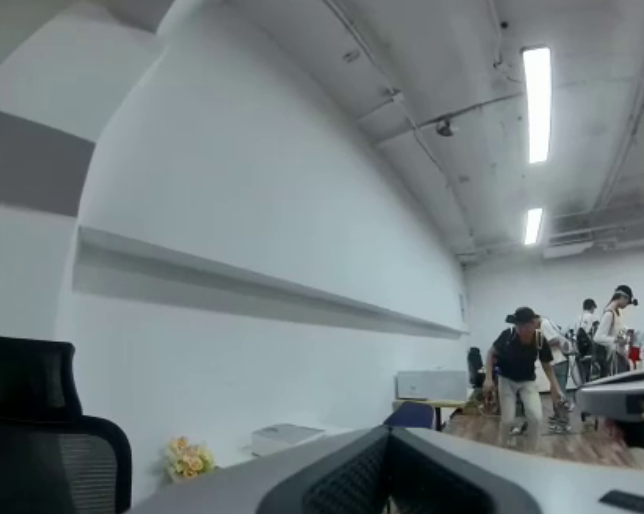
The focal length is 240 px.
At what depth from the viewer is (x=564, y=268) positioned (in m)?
3.327

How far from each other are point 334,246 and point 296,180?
0.412 m

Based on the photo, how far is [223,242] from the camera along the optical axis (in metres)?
0.900

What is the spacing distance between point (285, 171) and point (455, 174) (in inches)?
94.89

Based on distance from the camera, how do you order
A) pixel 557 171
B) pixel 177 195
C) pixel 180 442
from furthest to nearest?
pixel 557 171
pixel 177 195
pixel 180 442

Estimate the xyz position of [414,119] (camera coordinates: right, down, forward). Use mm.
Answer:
(767, -1291, 1996)

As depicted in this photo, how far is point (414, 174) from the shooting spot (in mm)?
2604

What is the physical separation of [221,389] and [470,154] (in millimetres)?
3121

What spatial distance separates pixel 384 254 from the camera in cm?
184.6

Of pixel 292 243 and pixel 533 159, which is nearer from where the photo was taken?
pixel 292 243

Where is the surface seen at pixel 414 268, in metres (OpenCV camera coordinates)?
(0.926, 0.096, 2.282)

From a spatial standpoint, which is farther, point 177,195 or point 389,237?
point 389,237

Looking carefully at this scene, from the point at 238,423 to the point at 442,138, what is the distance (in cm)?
292.0

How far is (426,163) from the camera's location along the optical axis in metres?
2.435

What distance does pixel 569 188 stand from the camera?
7.798ft

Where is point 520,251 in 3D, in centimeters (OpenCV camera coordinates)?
(421.5, -33.8, 404.8)

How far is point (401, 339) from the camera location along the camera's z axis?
204.2cm

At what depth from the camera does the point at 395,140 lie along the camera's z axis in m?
2.121

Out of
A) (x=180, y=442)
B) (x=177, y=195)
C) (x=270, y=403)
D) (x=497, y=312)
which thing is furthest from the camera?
(x=497, y=312)

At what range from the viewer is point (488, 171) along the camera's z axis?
2.559m

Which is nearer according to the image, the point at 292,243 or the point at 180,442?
the point at 180,442

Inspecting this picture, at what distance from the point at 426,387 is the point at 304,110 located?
7.221 ft

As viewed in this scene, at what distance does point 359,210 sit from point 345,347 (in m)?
0.963
